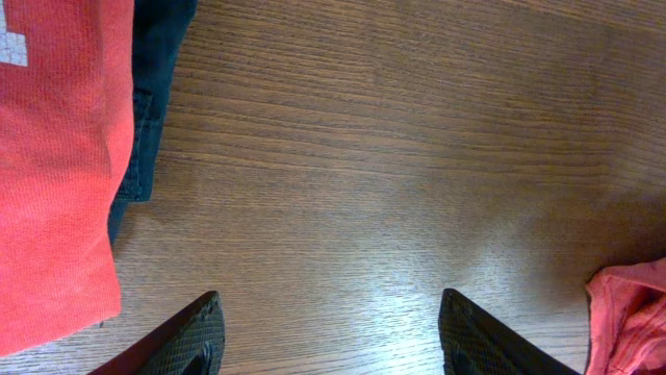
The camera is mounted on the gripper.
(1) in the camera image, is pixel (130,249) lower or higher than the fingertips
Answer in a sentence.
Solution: Pixel (130,249) is higher in the camera image.
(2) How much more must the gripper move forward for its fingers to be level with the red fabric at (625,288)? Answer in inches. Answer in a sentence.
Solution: For the fingertips to be even with the red fabric at (625,288), the arm must advance 6.1 inches.
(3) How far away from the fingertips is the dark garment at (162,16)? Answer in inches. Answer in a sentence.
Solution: From the fingertips, the distance to the dark garment at (162,16) comes to 5.0 inches.
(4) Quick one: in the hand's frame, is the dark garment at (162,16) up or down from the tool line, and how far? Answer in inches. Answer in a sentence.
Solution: The up/down move of the end effector in its own frame that lines it up with the dark garment at (162,16) is 3.0 inches up.
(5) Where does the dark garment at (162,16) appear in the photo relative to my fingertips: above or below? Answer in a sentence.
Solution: The dark garment at (162,16) appears above the fingertips in the photo.
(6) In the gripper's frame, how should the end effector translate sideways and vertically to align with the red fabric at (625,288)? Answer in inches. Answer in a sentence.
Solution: In gripper coordinates, pointing the fingers straight at the red fabric at (625,288) calls for a shift of 10.2 inches to the right and 5.4 inches down.
